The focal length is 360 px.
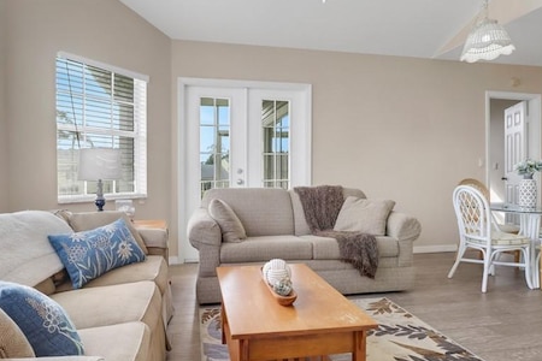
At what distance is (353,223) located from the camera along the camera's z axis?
3464 millimetres

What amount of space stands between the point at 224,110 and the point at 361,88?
185cm

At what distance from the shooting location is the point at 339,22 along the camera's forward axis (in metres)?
4.26

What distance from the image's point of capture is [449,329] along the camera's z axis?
238 cm

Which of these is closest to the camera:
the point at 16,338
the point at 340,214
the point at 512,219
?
the point at 16,338

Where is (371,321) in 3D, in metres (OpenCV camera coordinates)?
(0.39, 0.55, 1.38)

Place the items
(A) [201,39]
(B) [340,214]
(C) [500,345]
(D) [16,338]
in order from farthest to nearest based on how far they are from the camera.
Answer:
1. (A) [201,39]
2. (B) [340,214]
3. (C) [500,345]
4. (D) [16,338]

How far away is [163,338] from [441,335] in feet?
5.63

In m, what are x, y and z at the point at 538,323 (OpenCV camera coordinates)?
(1.85, 0.99, 2.50)

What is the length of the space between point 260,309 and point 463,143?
4.65 m

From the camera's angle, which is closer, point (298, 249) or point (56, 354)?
point (56, 354)

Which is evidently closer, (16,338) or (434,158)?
(16,338)

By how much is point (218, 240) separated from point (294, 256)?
656 mm

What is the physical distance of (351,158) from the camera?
4.80 metres

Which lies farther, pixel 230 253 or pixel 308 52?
pixel 308 52

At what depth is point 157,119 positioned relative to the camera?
4100 mm

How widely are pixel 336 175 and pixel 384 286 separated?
1.93 metres

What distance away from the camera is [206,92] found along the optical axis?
4490 mm

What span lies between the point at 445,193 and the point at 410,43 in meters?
2.06

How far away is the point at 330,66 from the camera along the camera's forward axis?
4776mm

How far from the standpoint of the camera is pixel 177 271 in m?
3.91

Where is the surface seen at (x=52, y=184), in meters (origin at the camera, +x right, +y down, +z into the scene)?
(-1.81, 0.04, 2.91)

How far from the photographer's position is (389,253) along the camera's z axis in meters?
3.13
